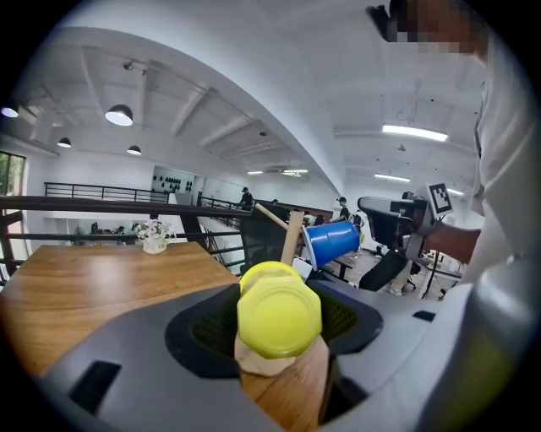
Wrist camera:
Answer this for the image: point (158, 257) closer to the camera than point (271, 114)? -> yes
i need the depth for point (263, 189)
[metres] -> 7.43
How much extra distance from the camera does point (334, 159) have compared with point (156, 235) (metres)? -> 2.92
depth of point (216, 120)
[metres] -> 3.57
